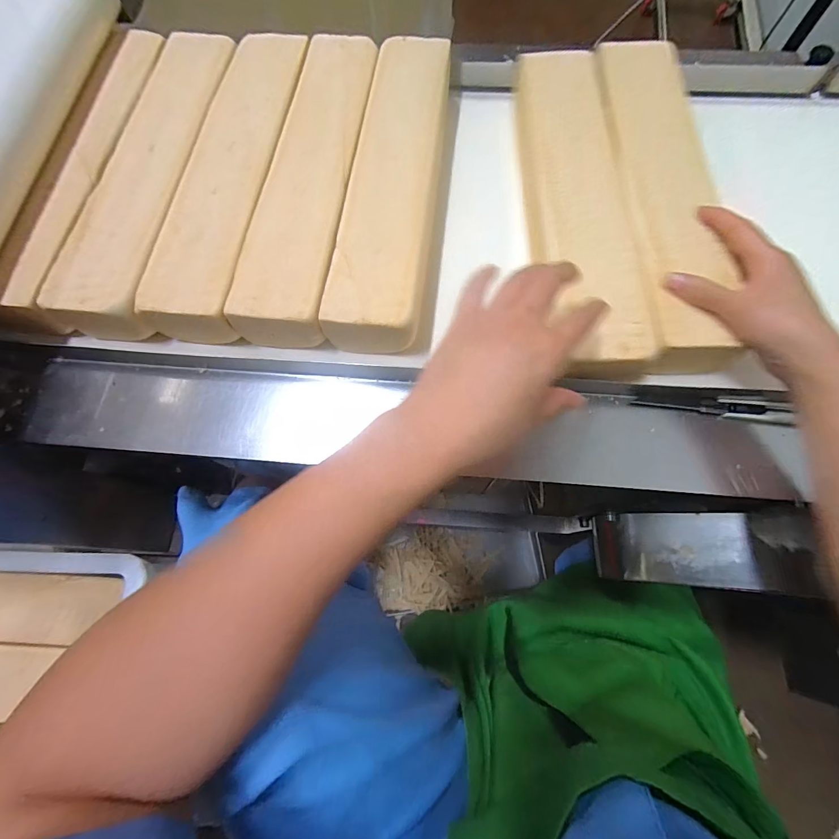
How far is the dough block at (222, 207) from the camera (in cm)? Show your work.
Edge pixels: (251, 35), (181, 341)
Real size ≈ 31.4 cm
Size in the image = √((251 − 181)² + (341 − 35)²) = 314 px
Focal length ≈ 400 px
Depth = focal length × real size / size in the image = 400 × 31.4 / 314 = 40.0 cm
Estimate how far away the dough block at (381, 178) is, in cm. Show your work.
Edge pixels: (431, 38), (360, 353)
Real size ≈ 31.8 cm
Size in the image = √((431 − 360)² + (353 − 38)²) = 323 px
Depth = focal length × real size / size in the image = 400 × 31.8 / 323 = 39.4 cm
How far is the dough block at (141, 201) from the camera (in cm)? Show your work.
Edge pixels: (179, 32), (92, 337)
Real size ≈ 32.2 cm
Size in the image = √((179 − 92)² + (337 − 32)²) = 317 px
Depth = focal length × real size / size in the image = 400 × 32.2 / 317 = 40.6 cm
